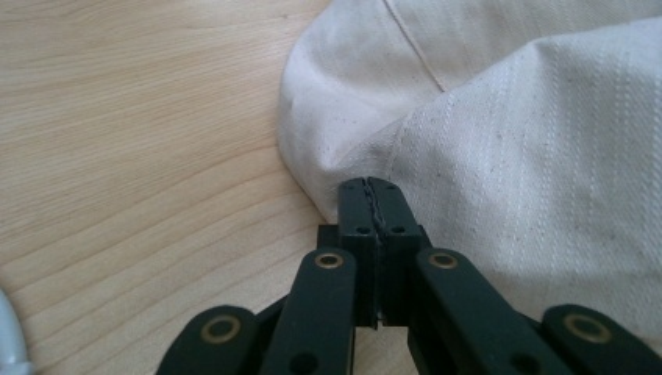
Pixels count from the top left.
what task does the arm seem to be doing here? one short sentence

It seems to be handling a piece of fabric on a table.

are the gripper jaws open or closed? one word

Closed

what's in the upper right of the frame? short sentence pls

It's a piece of off-white woven cloth with a visible seam.

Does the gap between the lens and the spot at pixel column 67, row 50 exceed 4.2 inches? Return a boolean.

True

